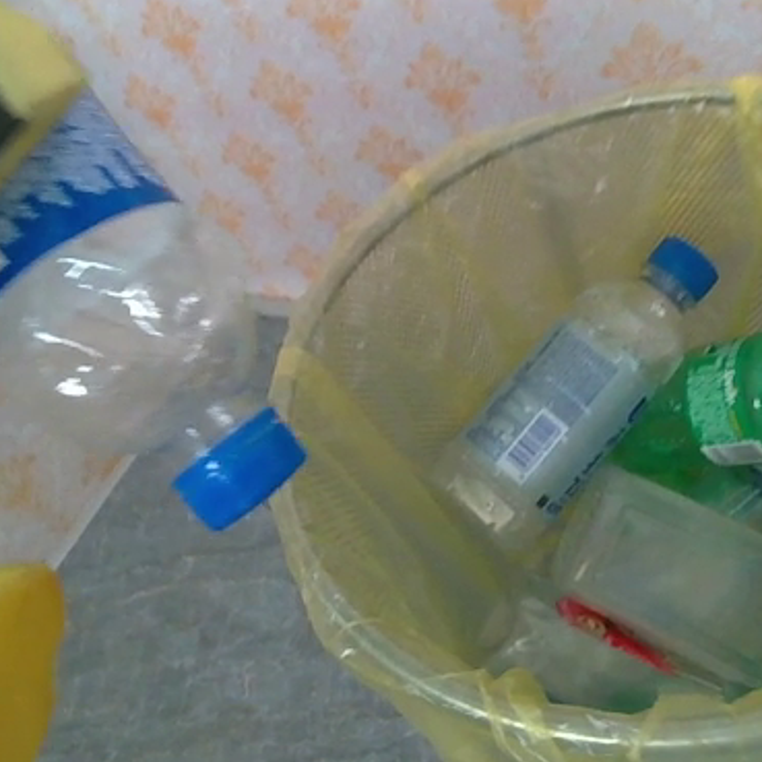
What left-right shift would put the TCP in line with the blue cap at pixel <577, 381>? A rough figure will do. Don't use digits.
Five centimetres to the right.
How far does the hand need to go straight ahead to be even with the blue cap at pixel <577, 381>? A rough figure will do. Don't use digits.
Twenty-four centimetres.
